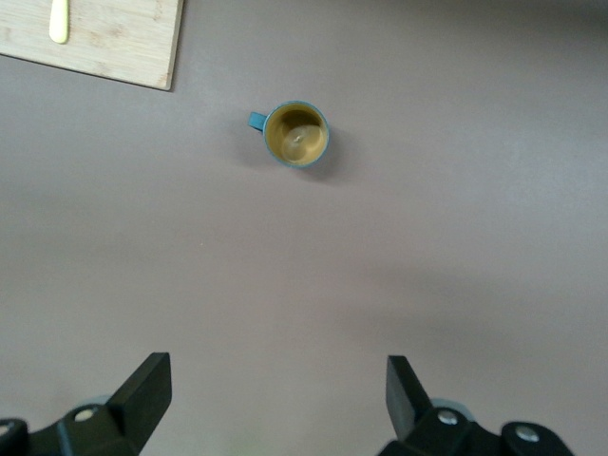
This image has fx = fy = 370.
> How far apart are pixel [455, 110] and pixel [457, 273] in real space, point to point (millimeters)? Reply in plain English.
Measured point to point, pixel [455, 110] and pixel [457, 273] are 244 millimetres apart.
> Between pixel [81, 47] and pixel [20, 306], how far is it (millimeters)? Reply in plain English.
Pixel [20, 306] and pixel [81, 47] sit about 429 millimetres from each other.
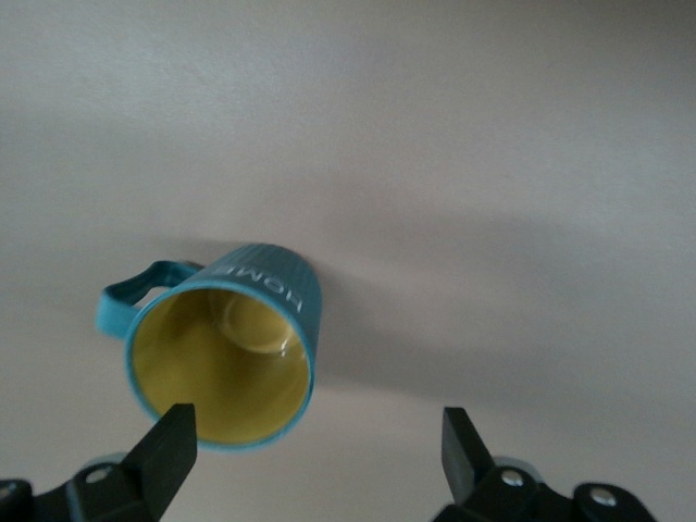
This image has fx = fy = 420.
> How far apart are pixel [86, 215] and pixel [30, 334] in real space, point to point (millimeters)? Reply in plain English.
Measured point to point, pixel [86, 215] and pixel [30, 334] are 93 millimetres apart.
> Between pixel [337, 504] and pixel [357, 421], how far is it (millimeters)? Reply in plain English.
Pixel [357, 421] and pixel [337, 504] sit about 71 millimetres from each other.
